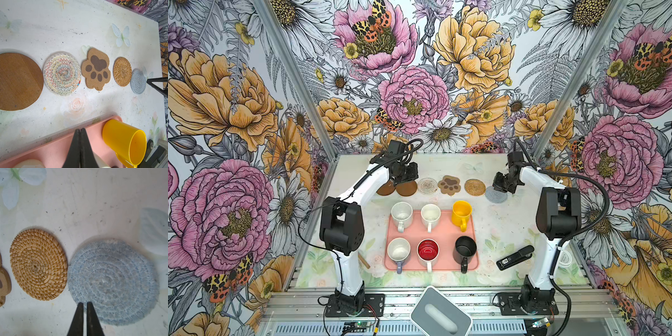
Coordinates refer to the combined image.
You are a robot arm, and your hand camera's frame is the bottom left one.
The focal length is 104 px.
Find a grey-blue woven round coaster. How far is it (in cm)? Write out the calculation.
Position in the image: (113, 281)
Opposite edges: (74, 253), (151, 309)
Apparent size = √((151 − 74)² + (309 − 253)²) = 95 px
True size ≈ 11.2 cm
Distance = focal length × true size / apparent size = 104 × 11.2 / 95 = 12.3 cm
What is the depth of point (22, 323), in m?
0.204
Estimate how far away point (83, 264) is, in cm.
13.4
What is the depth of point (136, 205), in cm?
10.8
